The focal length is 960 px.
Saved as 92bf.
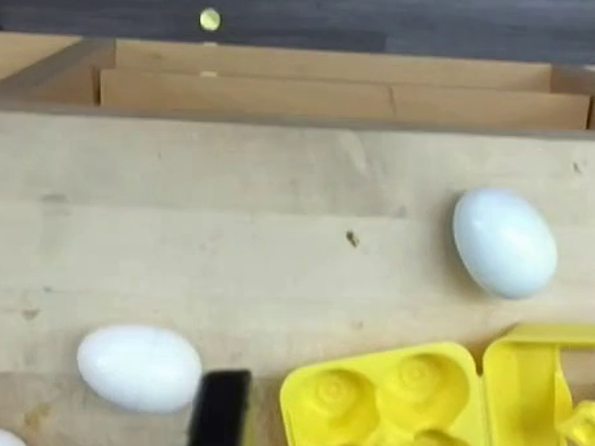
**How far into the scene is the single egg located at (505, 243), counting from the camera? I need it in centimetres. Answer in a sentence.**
That's 47.2 centimeters.

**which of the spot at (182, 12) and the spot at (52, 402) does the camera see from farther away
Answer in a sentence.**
The spot at (182, 12) is more distant.

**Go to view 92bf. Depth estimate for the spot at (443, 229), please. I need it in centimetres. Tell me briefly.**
Looks like 50.4 centimeters.

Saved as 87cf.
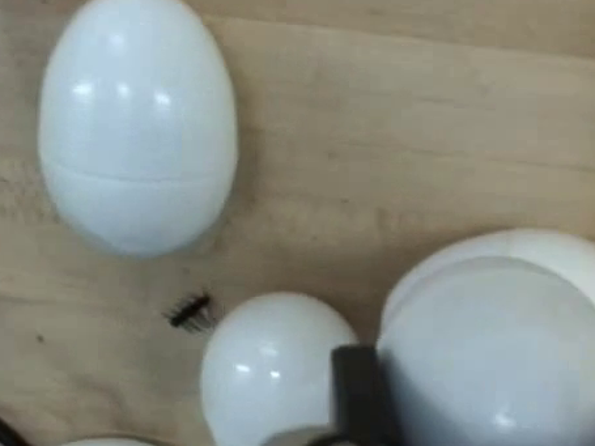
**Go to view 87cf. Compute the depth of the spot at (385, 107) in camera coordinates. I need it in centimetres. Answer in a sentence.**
I'd say 23.8 centimeters.

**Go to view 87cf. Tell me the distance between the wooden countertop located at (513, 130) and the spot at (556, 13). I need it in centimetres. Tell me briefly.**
Straight line: 2.9 centimeters.

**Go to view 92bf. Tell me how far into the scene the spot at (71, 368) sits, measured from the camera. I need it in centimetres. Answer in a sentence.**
I'd estimate 50.9 centimeters.

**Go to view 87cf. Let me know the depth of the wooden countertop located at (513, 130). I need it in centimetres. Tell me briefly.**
Roughly 23.4 centimeters.

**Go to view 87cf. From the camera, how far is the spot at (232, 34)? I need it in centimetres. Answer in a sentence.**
I'd say 23.8 centimeters.

